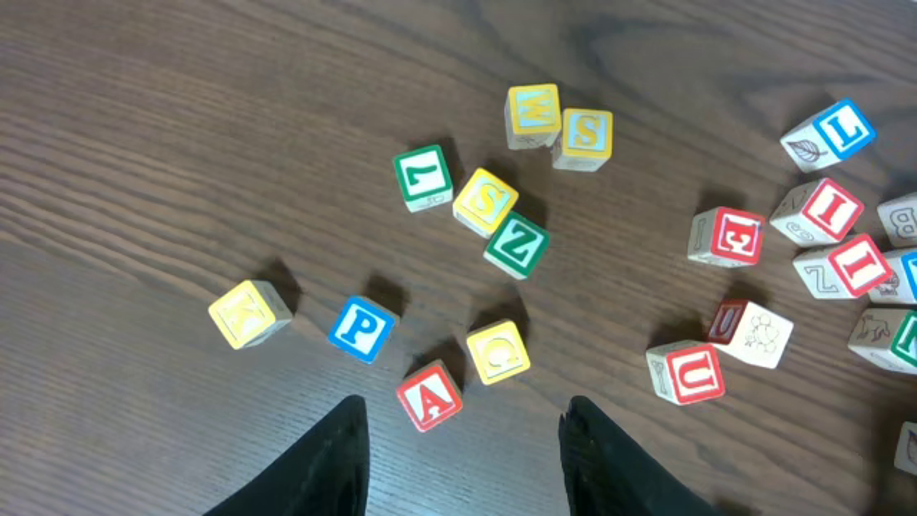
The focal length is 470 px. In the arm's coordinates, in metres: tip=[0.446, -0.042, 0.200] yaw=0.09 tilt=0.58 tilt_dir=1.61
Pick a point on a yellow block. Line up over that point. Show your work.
Yellow block: pixel (495, 343)
Where the gripper would land: (449, 349)
Gap right in the picture: about 0.027 m
Gap up in the picture: about 0.007 m
Picture right, in the arm's axes = (cos(yaw), sin(yaw)) = (cos(0.09), sin(0.09)) = (0.996, 0.090)
Picture up, in the arm's axes = (-sin(yaw), cos(yaw)) = (-0.090, 0.996)
Move = gap right * picture right + gap up * picture up = 0.027 * (0.996, 0.090) + 0.007 * (-0.090, 0.996) = (0.026, 0.009) m
Target = tip + move = (0.446, -0.042) + (0.026, 0.009) = (0.472, -0.033) m
Length of the move = sqrt(0.026^2 + 0.009^2) = 0.028 m
Lined up before the move (within 0.02 m)? 0.028 >= 0.02, so no
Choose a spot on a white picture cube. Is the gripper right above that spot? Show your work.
White picture cube: pixel (817, 214)
Where the gripper would land: (449, 349)
Gap right in the picture: about 0.223 m
Gap up in the picture: about 0.085 m
Picture right, in the arm's axes = (cos(yaw), sin(yaw)) = (cos(0.09), sin(0.09)) = (0.996, 0.090)
Picture up, in the arm's axes = (-sin(yaw), cos(yaw)) = (-0.090, 0.996)
Move = gap right * picture right + gap up * picture up = 0.223 * (0.996, 0.090) + 0.085 * (-0.090, 0.996) = (0.214, 0.105) m
Target = tip + move = (0.446, -0.042) + (0.214, 0.105) = (0.660, 0.063) m
Length of the move = sqrt(0.214^2 + 0.105^2) = 0.238 m
Lined up (within 0.02 m)? 0.238 >= 0.02, so no
